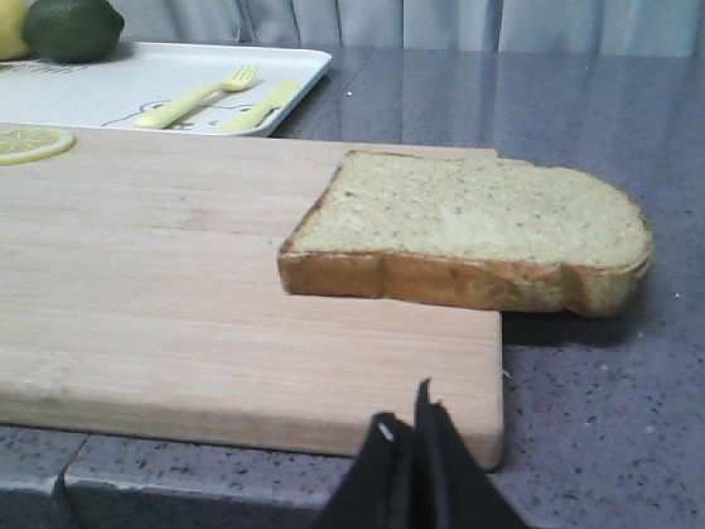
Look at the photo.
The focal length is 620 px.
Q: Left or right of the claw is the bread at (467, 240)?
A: right
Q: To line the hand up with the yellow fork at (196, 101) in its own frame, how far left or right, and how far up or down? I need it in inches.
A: 6.4 inches to the left, then 1.4 inches up
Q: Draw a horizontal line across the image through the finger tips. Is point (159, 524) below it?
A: yes
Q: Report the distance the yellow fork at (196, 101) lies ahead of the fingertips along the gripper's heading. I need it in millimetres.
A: approx. 399 millimetres
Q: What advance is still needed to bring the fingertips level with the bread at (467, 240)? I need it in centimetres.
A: approx. 13.8 centimetres
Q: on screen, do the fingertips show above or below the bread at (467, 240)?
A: below
